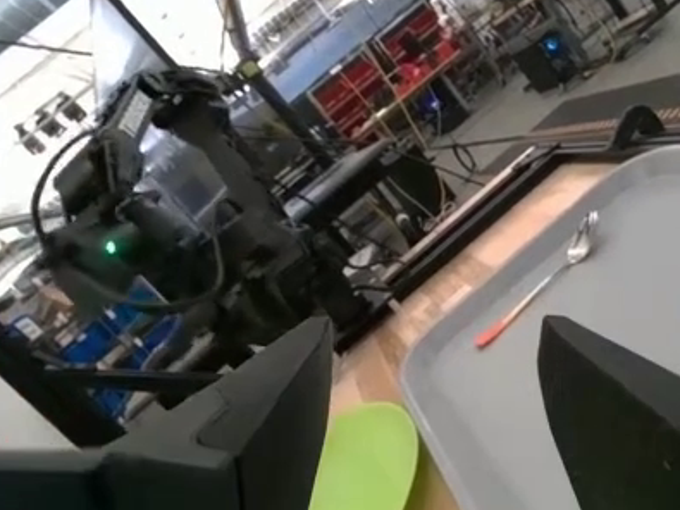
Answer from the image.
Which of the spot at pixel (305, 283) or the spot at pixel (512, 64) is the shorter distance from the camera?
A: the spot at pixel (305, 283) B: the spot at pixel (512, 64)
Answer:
A
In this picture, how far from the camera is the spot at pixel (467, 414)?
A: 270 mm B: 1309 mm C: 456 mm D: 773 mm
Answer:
C
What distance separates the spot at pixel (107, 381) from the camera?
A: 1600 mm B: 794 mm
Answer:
B
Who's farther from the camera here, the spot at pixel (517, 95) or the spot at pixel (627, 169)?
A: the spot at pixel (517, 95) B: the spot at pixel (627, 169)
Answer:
A
